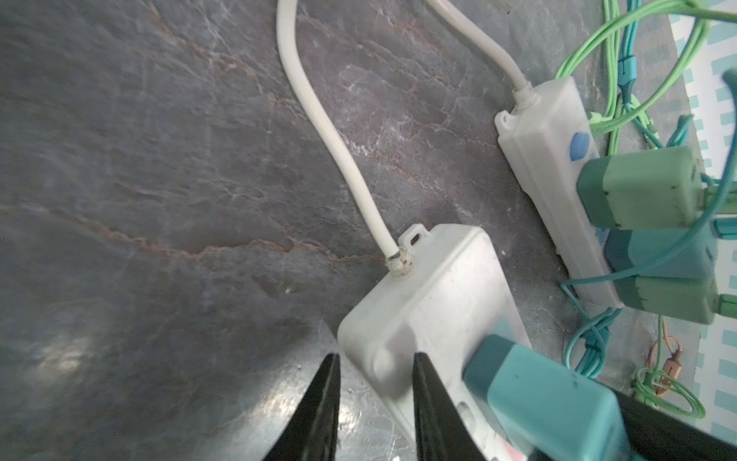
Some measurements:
Which has fewer pixel columns between it and the image's right edge: the strip @ x=438, y=287 or the teal plug @ x=550, y=398? the teal plug
If this photo were flipped left-to-right, would the strip @ x=438, y=287 appear to the left or right of the teal plug @ x=550, y=398? right
A graduated filter darkens the photo progressively toward its bottom edge. Which of the strip @ x=438, y=287 or the teal plug @ x=550, y=398 gets darkened more? the teal plug
